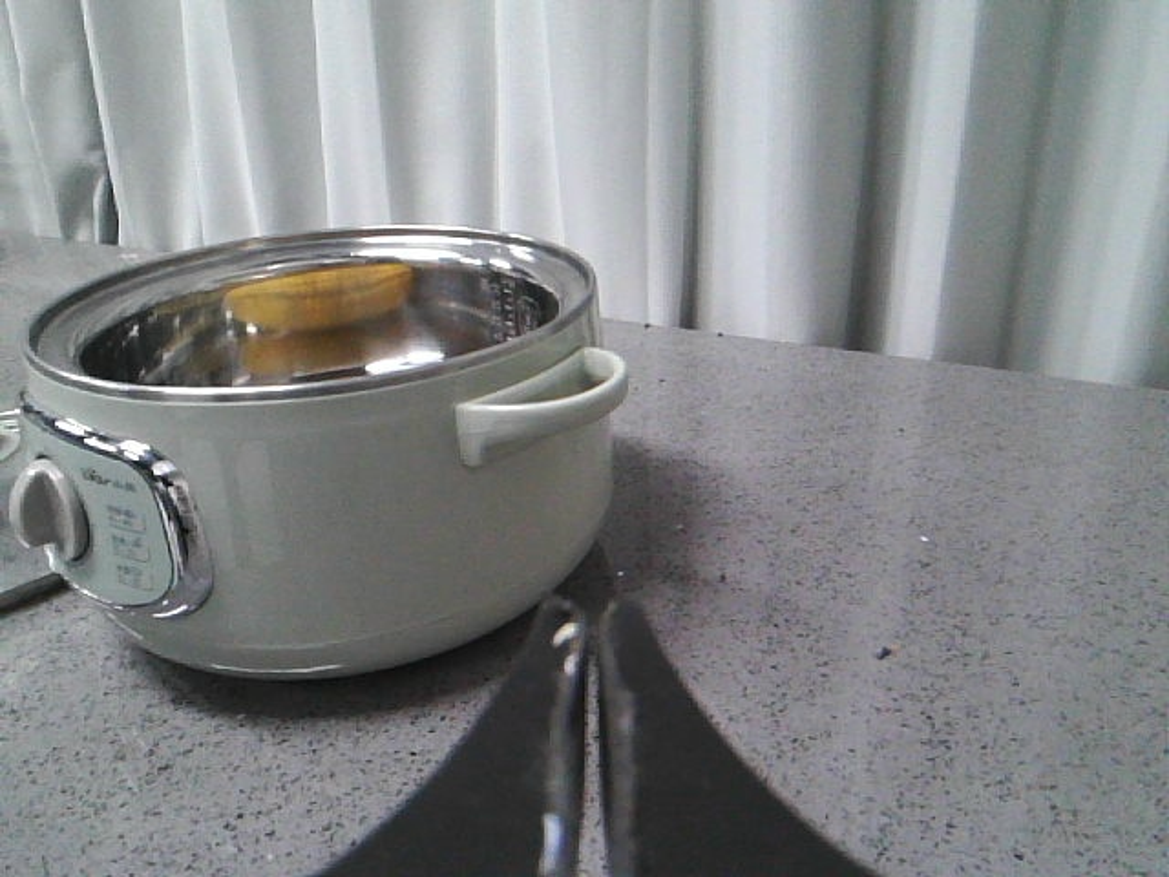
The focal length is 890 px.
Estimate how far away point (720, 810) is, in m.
0.069
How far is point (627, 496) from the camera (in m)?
0.494
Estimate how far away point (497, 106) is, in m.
0.738
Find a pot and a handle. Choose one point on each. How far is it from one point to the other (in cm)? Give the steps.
Pot: at (318, 455), depth ~ 30.5 cm
Handle: at (537, 401), depth ~ 32.9 cm
Offset across the image ~ 7.6 cm
Depth offset = 32.9 - 30.5 = 2.4 cm
Distance = sqrt(offset across the image**2 + depth offset**2) = sqrt(7.6**2 + 2.4**2) = 8.0 cm
